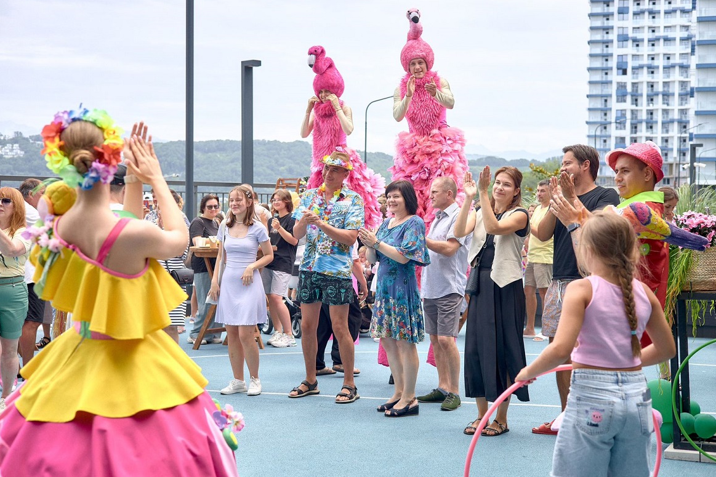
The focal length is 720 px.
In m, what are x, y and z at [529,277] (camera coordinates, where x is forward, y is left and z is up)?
(9.47, -2.26, -0.51)

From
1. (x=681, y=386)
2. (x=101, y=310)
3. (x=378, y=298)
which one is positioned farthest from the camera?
(x=378, y=298)

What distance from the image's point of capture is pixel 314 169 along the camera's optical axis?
727 cm

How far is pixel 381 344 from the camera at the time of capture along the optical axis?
235 inches

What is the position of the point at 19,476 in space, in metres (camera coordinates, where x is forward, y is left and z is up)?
(2.38, 1.12, -0.78)

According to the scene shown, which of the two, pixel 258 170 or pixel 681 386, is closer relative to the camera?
pixel 681 386

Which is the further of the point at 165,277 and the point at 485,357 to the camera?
the point at 485,357

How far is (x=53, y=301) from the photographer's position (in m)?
2.58

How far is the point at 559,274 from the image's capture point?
4.72 meters

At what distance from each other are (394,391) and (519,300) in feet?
4.90

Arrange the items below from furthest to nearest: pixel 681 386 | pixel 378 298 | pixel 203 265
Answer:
pixel 203 265 > pixel 378 298 > pixel 681 386

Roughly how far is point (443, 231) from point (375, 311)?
2.72 feet

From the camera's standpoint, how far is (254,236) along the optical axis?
6.54 metres

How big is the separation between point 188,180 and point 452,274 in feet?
17.6

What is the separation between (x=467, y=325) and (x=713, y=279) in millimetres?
1580

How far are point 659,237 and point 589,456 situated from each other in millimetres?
1591

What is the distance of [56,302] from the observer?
101 inches

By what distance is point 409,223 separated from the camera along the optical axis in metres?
5.43

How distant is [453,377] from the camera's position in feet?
18.8

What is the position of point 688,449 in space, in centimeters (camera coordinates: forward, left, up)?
(441, -202, -129)

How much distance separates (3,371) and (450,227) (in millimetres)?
3492

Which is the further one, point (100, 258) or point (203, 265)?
point (203, 265)

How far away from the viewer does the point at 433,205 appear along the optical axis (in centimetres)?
577
